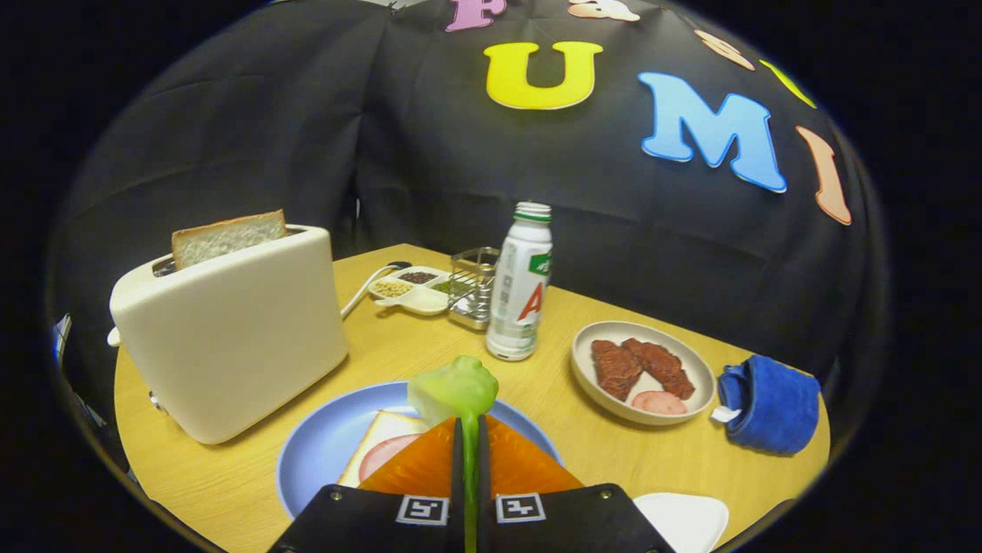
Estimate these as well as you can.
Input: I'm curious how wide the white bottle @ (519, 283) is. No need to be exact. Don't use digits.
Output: Six centimetres.
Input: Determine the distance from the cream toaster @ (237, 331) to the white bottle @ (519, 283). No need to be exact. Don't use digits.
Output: Twenty-seven centimetres.
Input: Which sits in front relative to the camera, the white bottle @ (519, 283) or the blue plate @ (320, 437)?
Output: The blue plate.
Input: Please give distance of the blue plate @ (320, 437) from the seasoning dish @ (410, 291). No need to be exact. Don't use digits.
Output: Thirty-two centimetres.
